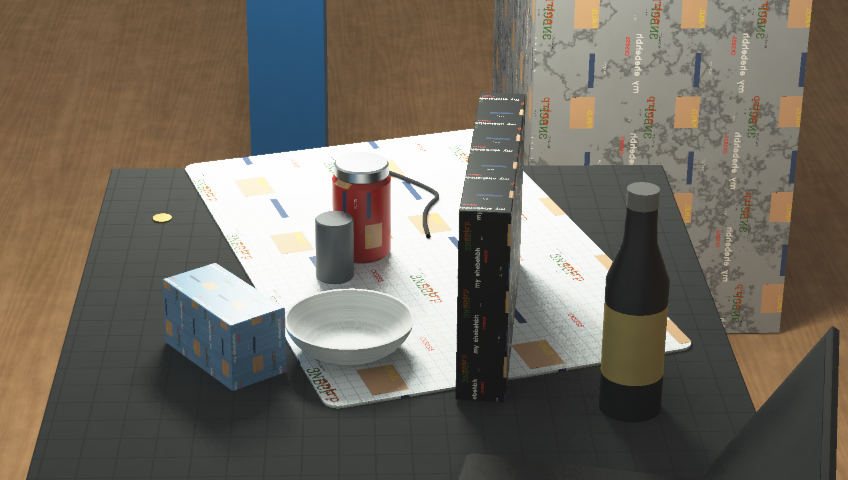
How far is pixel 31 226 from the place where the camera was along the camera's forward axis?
12.284 ft

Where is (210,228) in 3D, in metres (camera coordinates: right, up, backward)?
(-0.247, 0.013, -2.219)

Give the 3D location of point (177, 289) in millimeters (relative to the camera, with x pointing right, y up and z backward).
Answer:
(-246, -49, -1917)

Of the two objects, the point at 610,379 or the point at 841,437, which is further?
the point at 841,437

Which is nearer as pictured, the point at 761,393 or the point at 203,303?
the point at 203,303

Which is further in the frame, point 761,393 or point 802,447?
point 761,393

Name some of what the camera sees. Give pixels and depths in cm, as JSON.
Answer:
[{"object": "box", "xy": [225, 326], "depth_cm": 185.5}, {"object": "jar", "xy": [365, 202], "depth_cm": 209.4}]

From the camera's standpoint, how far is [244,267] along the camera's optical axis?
6.959 ft

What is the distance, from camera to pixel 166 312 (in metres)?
1.95

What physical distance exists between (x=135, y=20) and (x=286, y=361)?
3.06 metres

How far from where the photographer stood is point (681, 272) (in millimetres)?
2126

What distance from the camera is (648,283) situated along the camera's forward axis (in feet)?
5.82

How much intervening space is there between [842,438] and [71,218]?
158.3cm

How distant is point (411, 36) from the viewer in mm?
4768

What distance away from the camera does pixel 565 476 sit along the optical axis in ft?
5.65

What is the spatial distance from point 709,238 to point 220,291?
5.033ft

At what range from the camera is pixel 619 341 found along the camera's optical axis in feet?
5.91

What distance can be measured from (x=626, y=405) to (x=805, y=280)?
1812 mm
